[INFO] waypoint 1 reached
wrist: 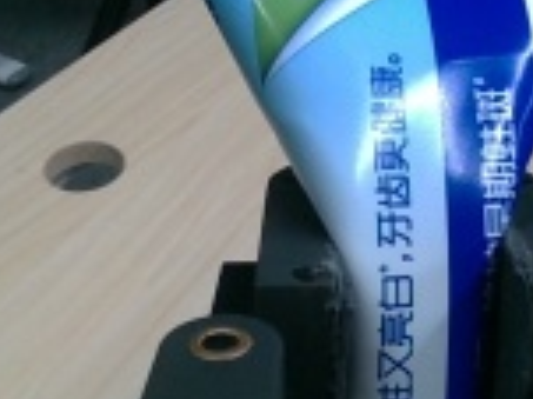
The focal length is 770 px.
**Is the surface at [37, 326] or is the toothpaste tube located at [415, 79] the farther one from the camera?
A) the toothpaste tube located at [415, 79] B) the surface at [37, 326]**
B

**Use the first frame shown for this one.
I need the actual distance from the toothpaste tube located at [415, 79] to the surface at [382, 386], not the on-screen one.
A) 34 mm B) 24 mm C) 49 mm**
A

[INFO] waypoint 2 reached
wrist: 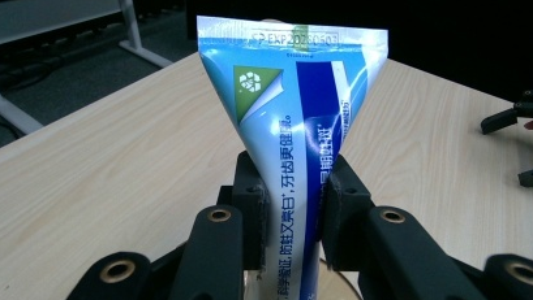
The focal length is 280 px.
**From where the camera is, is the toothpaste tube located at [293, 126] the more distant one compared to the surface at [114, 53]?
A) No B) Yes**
A

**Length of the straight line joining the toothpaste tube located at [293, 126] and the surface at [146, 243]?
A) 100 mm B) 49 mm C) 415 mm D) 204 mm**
D

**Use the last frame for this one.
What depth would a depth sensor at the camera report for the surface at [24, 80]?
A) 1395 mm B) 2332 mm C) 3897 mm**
A

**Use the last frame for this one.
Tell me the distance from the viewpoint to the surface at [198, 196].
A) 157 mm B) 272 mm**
B

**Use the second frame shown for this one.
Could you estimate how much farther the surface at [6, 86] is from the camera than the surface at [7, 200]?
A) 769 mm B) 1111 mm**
B

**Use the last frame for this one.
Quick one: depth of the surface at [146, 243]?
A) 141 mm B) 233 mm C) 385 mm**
B

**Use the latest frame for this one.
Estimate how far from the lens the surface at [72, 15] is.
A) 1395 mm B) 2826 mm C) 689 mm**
A

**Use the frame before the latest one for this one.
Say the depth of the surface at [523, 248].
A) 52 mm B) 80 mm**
B

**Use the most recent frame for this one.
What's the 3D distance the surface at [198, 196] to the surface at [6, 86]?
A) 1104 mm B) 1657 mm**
B

